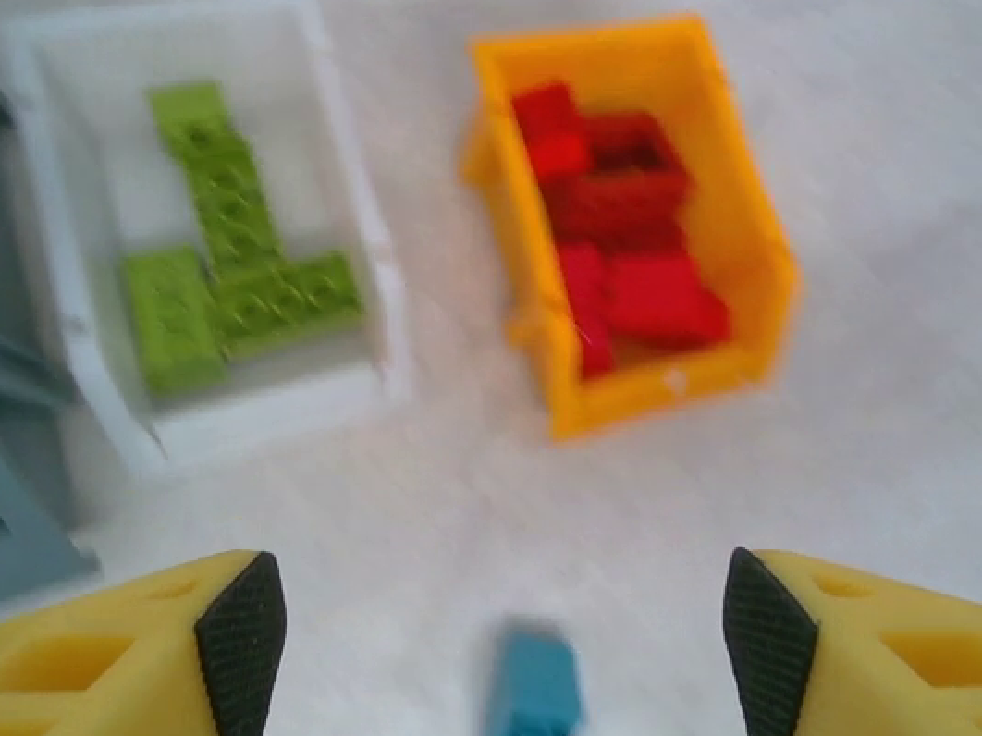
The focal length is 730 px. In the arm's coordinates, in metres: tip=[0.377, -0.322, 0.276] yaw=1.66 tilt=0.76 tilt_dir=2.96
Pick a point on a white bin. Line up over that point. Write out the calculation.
White bin: pixel (344, 128)
Spot straight below the gripper: (361, 540)
Gap right in the image ≈ -0.020 m
Gap up in the image ≈ 0.161 m
Image right, in the arm's axes = (cos(yaw), sin(yaw)) = (cos(1.66), sin(1.66)) = (-0.089, 0.996)
Image up, in the arm's axes = (-sin(yaw), cos(yaw)) = (-0.996, -0.089)
Move = gap right · image right + gap up · image up = -0.020 · (-0.089, 0.996) + 0.161 · (-0.996, -0.089) = (-0.159, -0.034) m
Goal = tip + move = (0.377, -0.322) + (-0.159, -0.034) = (0.218, -0.356) m
Length of the move = √((-0.159)² + (-0.034)²) = 0.163 m
Lined up before the move (within 0.02 m)? 0.163 ≥ 0.02, so no
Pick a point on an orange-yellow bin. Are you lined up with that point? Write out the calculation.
Orange-yellow bin: pixel (740, 202)
Spot straight below the gripper: (361, 540)
Gap right in the image ≈ 0.163 m
Gap up in the image ≈ 0.151 m
Image right, in the arm's axes = (cos(yaw), sin(yaw)) = (cos(1.66), sin(1.66)) = (-0.089, 0.996)
Image up, in the arm's axes = (-sin(yaw), cos(yaw)) = (-0.996, -0.089)
Move = gap right · image right + gap up · image up = 0.163 · (-0.089, 0.996) + 0.151 · (-0.996, -0.089) = (-0.165, 0.149) m
Goal = tip + move = (0.377, -0.322) + (-0.165, 0.149) = (0.212, -0.173) m
Length of the move = √((-0.165)² + 0.149²) = 0.222 m
Lined up (within 0.02 m)? 0.222 ≥ 0.02, so no
